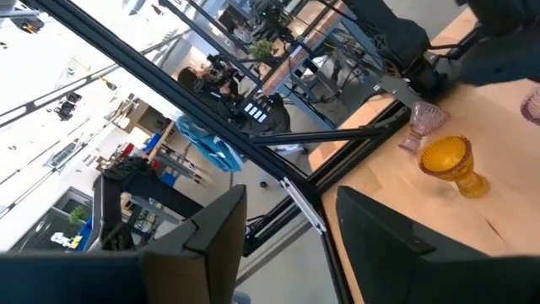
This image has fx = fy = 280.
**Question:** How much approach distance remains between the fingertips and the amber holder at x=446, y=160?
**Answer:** ~24 centimetres

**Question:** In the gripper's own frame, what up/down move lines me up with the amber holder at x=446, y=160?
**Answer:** Down 9 centimetres

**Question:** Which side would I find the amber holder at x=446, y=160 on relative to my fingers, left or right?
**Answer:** Right

